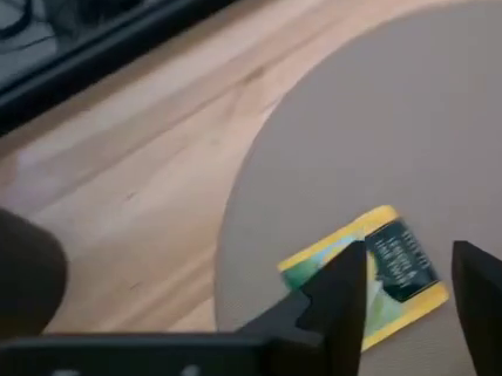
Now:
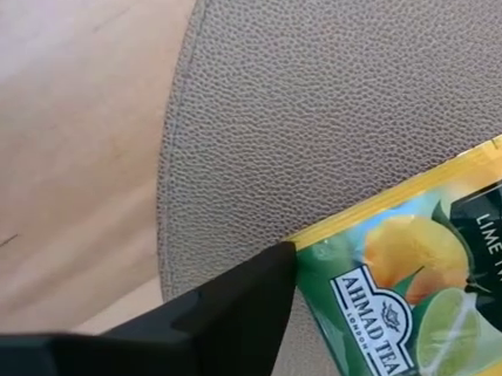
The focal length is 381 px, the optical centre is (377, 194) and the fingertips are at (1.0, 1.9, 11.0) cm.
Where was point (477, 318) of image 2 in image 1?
[384, 294]
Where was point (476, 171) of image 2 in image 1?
[372, 221]
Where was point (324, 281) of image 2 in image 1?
[301, 283]
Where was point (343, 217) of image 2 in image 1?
[307, 251]
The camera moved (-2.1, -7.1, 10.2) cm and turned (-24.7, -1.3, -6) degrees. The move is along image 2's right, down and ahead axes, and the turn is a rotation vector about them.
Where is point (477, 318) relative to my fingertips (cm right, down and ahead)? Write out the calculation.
Match in image 1: (384, 294)
Lens distortion: small
Corrected for the turn = (384, 294) rotated by (24.7, 1.3, 6) degrees = (391, 128)
Parallax in y = 128 - 318 = -190 px
Pixels from centre = 128 - 194 = -66 px
Depth = (focal length * move down - pixels from centre * move ahead) / parallax = (381 * (-7.1) - (-66) * 10.2) / (-190) = (-2705.1 - (-673.2)) / (-190) = -2031.9 / (-190) = 10.7 cm
Right of the camera = (x - centre x) * depth / focal length = (477 - 377) * 10.7 / 381 = 2.8 cm
Down from the camera = (y - centre y) * depth / focal length = (318 - 194) * 10.7 / 381 = 3.5 cm
Offset = (right, down, depth) - fingertips = (2.8, 3.5, 10.7) - (1.0, 1.9, 11.0) = (1.8, 1.6, -0.3) cm
Between the fingers? maybe
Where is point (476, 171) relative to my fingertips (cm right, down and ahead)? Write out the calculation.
Match in image 1: (372, 221)
Lens distortion: small
Corrected for the turn = (372, 221) rotated by (24.7, 1.3, 6) degrees = (387, 51)
Parallax in y = 51 - 171 = -120 px
Pixels from centre = 51 - 194 = -143 px
Depth = (focal length * move down - pixels from centre * move ahead) / parallax = (381 * (-7.1) - (-143) * 10.2) / (-120) = (-2705.1 - (-1458.6)) / (-120) = -1246.5 / (-120) = 10.4 cm
Right of the camera = (x - centre x) * depth / focal length = (476 - 377) * 10.4 / 381 = 2.7 cm
Down from the camera = (y - centre y) * depth / focal length = (171 - 194) * 10.4 / 381 = -0.6 cm
Offset = (right, down, depth) - fingertips = (2.7, -0.6, 10.4) - (1.0, 1.9, 11.0) = (1.7, -2.5, -0.6) cm
Between the fingers? no
